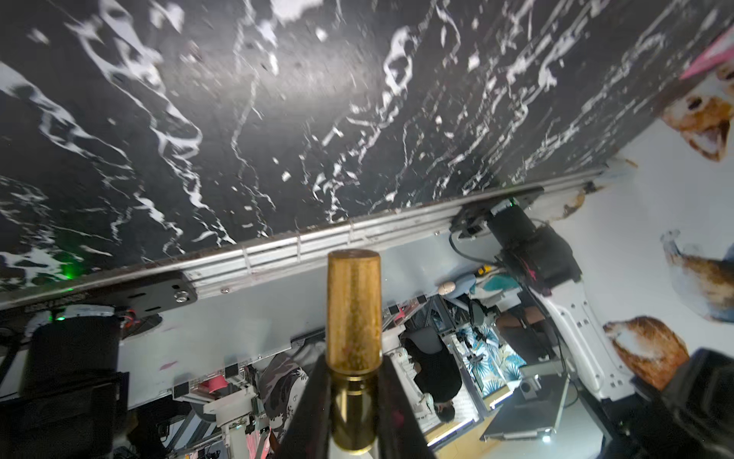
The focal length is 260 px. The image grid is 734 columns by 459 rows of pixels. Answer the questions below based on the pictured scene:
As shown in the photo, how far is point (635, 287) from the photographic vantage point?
546 mm

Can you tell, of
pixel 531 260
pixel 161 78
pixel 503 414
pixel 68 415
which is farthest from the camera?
pixel 503 414

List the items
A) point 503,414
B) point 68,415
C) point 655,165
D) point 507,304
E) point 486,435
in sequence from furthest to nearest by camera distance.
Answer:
point 507,304
point 503,414
point 486,435
point 655,165
point 68,415

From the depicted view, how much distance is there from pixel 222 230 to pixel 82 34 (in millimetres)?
163

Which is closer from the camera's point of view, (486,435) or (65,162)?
(65,162)

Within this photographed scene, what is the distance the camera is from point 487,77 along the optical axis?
0.750 ft

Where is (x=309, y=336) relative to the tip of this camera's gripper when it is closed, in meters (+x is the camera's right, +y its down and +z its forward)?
(-0.130, 0.225, 0.579)

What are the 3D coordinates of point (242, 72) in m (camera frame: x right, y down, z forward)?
(-0.070, -0.085, 0.154)

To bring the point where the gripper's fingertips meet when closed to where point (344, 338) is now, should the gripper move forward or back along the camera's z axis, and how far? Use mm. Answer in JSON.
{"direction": "back", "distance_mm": 21}

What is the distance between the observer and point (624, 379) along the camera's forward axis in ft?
1.272

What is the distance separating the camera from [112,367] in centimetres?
25.8

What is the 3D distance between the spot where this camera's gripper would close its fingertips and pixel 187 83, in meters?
0.169

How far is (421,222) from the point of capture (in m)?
0.411

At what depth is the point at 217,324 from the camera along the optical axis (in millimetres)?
425

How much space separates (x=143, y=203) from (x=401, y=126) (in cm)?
22.0

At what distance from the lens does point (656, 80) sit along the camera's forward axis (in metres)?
0.345

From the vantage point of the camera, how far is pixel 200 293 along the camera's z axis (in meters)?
0.322

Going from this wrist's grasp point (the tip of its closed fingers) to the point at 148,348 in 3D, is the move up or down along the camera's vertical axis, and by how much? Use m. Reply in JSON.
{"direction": "down", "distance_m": 0.129}

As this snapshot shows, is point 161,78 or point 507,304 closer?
point 161,78

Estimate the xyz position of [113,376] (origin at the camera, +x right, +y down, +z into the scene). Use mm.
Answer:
(-244, 142, 255)

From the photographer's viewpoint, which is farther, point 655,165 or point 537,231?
point 655,165

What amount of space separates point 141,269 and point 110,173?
0.121 m

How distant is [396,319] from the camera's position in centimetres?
88.1

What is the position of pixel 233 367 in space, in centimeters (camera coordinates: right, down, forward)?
(-31.5, 33.9, 64.7)

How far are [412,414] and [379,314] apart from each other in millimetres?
25

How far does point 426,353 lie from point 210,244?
7.585ft

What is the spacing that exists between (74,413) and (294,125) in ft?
1.018
